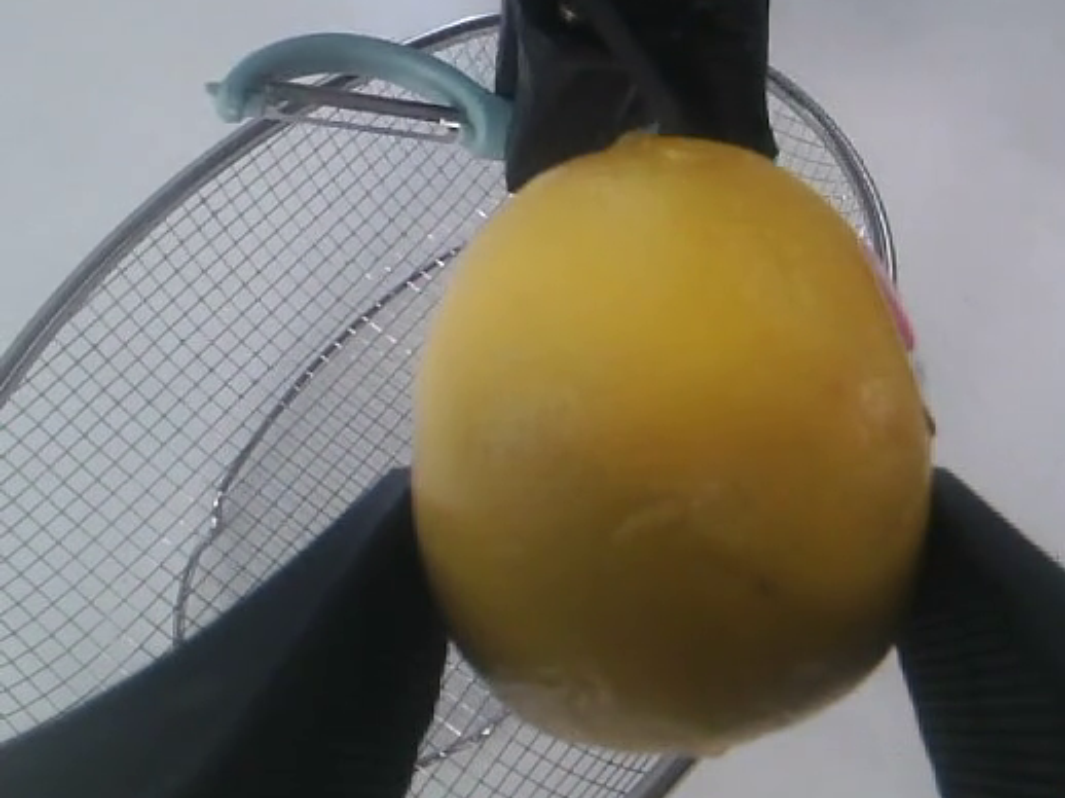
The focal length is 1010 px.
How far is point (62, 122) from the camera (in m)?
0.386
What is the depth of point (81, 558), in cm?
30.0
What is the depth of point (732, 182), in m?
0.105
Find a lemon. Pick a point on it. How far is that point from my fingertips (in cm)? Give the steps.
Where the fingertips would meet: pixel (668, 538), depth: about 12.0 cm
Lemon: pixel (669, 441), depth: about 8.9 cm
Ahead = object depth - fingertip depth = 8.9 - 12.0 = -3.1 cm
Right of the fingertips: about 0.0 cm
Down from the fingertips: about -1.7 cm
Total distance = sqrt(ahead^2 + right^2 + down^2) = sqrt((-3.1)^2 + 0.0^2 + (-1.7)^2) = 3.5 cm
